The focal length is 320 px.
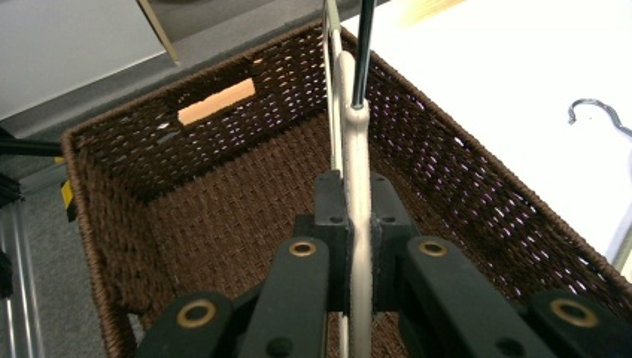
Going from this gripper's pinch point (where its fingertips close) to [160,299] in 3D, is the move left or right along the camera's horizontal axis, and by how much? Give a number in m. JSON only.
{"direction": "left", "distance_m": 0.138}

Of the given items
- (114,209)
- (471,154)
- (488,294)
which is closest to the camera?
(488,294)

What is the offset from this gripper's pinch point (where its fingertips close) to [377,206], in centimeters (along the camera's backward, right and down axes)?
(2.6, 0.7, 0.0)

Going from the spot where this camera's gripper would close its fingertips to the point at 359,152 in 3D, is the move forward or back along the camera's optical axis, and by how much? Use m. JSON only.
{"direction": "back", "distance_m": 0.027}

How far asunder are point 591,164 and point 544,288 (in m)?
0.199

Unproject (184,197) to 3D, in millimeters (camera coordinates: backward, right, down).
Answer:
(-355, -145, 20)

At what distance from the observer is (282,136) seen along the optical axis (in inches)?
15.23

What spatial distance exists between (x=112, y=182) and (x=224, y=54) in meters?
1.258

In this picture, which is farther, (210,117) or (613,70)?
(613,70)

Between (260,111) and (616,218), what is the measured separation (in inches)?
14.85

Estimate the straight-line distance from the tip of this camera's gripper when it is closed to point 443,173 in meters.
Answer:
0.194

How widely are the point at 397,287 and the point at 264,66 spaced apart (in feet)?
0.926

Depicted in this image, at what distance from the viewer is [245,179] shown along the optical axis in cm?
36.1

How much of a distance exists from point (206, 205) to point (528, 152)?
36.1 centimetres

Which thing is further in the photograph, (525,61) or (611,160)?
(525,61)

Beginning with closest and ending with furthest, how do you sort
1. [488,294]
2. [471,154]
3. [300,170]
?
[488,294], [471,154], [300,170]

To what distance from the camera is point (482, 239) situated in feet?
0.911

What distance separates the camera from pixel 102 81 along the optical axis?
1.290 meters

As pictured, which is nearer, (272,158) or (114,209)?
(114,209)

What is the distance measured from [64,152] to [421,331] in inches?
11.55

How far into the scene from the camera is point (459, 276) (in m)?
0.063

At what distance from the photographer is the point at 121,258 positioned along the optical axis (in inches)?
9.38

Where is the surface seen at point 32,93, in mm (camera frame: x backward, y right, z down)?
(-1134, -1005, -304)

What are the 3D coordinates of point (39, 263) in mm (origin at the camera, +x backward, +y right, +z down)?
(-965, -832, 253)

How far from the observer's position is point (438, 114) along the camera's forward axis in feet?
0.800

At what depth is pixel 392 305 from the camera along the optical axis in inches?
3.28

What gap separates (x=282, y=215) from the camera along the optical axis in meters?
0.336
